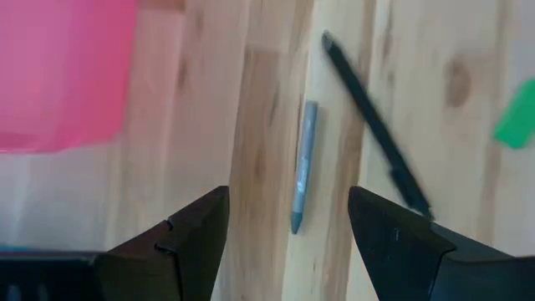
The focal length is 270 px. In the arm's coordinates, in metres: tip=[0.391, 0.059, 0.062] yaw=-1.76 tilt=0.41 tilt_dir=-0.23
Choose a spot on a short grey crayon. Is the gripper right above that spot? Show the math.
Short grey crayon: pixel (304, 164)
Going straight down, the gripper lands at: (283, 187)
Offset right in the picture ≈ 0.014 m
Offset up in the picture ≈ 0.016 m
Picture right, in the arm's axes = (cos(yaw), sin(yaw)) = (cos(-1.76), sin(-1.76)) = (-0.188, -0.982)
Picture up, in the arm's axes = (-sin(yaw), cos(yaw)) = (0.982, -0.188)
Move = offset right × picture right + offset up × picture up = 0.014 × (-0.188, -0.982) + 0.016 × (0.982, -0.188) = (0.013, -0.017) m
Goal = tip + move = (0.391, 0.059) + (0.013, -0.017) = (0.404, 0.042) m
Length of the move = √(0.013² + (-0.017)²) = 0.021 m
Lined up (within 0.02 m)? 0.021 ≥ 0.02, so no
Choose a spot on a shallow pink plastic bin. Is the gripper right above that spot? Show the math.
Shallow pink plastic bin: pixel (63, 71)
Going straight down, the gripper lands at: (283, 187)
Offset right in the picture ≈ -0.151 m
Offset up in the picture ≈ 0.080 m
Picture right, in the arm's axes = (cos(yaw), sin(yaw)) = (cos(-1.76), sin(-1.76)) = (-0.188, -0.982)
Picture up, in the arm's axes = (-sin(yaw), cos(yaw)) = (0.982, -0.188)
Move = offset right × picture right + offset up × picture up = -0.151 × (-0.188, -0.982) + 0.080 × (0.982, -0.188) = (0.107, 0.133) m
Goal = tip + move = (0.391, 0.059) + (0.107, 0.133) = (0.498, 0.192) m
Length of the move = √(0.107² + 0.133²) = 0.171 m
Lined up (within 0.02 m)? 0.171 ≥ 0.02, so no
